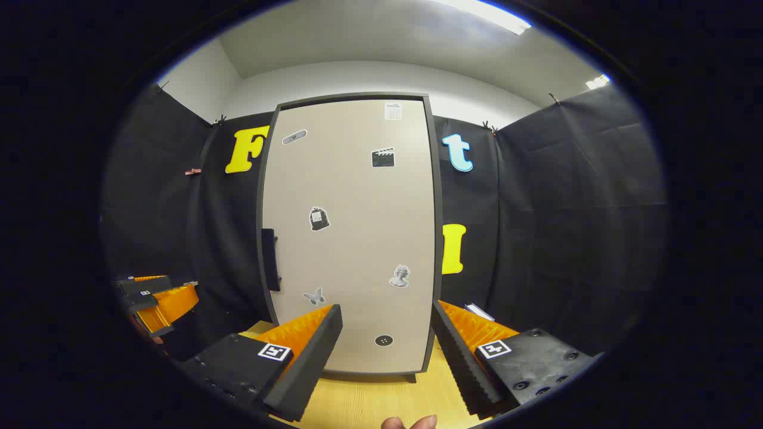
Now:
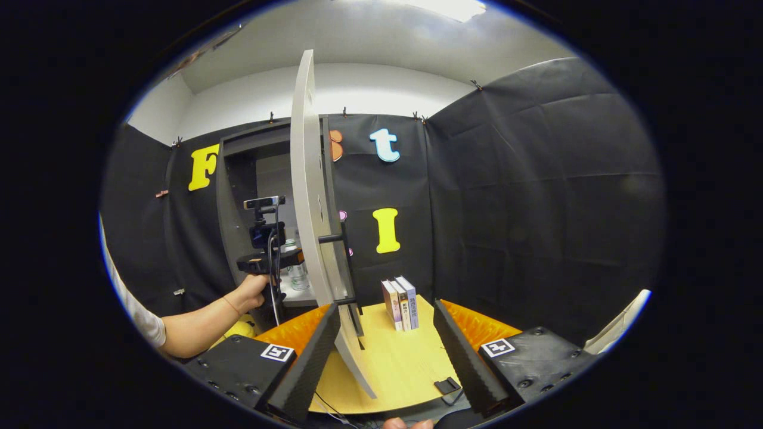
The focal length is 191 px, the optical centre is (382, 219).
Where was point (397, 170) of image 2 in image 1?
[467, 183]
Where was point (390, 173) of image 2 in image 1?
[460, 184]
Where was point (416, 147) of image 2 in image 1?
[488, 160]
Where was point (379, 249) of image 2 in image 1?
[442, 269]
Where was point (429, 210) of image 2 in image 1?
[497, 230]
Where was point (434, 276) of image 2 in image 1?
[487, 304]
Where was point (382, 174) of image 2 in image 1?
[452, 185]
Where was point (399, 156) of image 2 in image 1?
[472, 167]
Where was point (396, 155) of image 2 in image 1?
[469, 165]
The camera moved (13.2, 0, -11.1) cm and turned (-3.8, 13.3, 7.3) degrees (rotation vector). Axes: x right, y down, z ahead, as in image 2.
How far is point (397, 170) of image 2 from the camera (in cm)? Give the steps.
In image 1: (467, 183)
Lens distortion: too large to triangulate
Depth by eye ≈ 121.0 cm
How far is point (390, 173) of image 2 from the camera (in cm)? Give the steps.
In image 1: (460, 184)
Lens distortion: too large to triangulate
Depth by eye ≈ 119.4 cm
